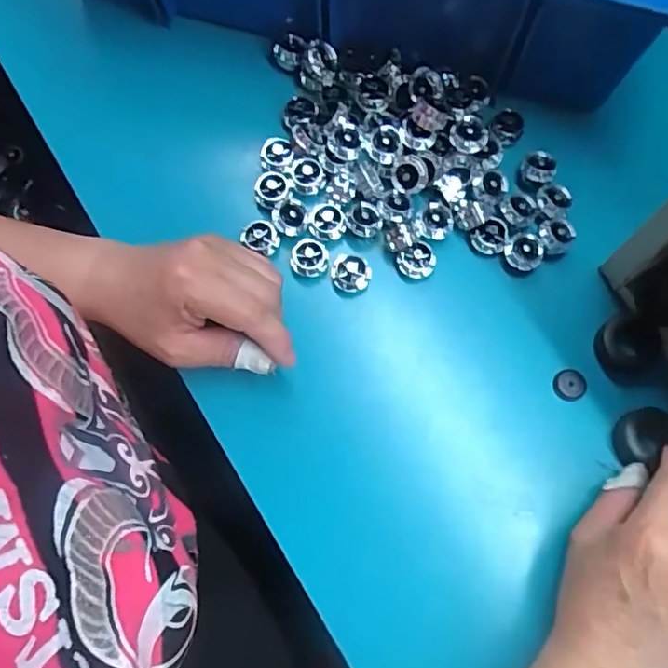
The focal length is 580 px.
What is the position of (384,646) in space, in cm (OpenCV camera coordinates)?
(3.1, 19.1, 34.4)

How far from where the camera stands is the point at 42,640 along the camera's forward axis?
0.666 ft

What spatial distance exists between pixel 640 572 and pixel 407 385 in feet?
0.571

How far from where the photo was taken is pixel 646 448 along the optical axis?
0.352m

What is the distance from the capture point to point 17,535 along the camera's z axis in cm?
21.3

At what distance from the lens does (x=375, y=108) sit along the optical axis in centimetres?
42.3

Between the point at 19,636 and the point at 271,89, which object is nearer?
the point at 19,636

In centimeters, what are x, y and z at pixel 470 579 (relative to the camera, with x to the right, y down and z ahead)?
(8.6, 15.6, 35.8)

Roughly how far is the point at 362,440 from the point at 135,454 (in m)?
0.147

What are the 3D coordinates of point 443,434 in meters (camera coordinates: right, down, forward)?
(0.073, 0.068, 0.386)

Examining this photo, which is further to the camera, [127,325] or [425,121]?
[425,121]

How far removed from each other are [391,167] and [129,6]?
269 millimetres

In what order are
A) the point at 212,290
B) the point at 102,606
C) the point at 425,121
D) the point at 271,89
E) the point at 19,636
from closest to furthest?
the point at 19,636, the point at 102,606, the point at 212,290, the point at 425,121, the point at 271,89

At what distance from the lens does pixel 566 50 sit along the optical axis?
38.7 centimetres

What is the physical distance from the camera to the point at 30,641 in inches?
7.79

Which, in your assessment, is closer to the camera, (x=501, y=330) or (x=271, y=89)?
(x=501, y=330)

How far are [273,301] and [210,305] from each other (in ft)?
0.131

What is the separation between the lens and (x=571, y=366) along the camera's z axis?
14.89 inches

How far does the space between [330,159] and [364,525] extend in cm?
25.1

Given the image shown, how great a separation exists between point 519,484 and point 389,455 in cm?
8.6

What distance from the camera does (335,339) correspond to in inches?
15.76

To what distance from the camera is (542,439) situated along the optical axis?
14.67 inches

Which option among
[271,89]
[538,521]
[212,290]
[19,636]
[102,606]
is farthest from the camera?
[271,89]
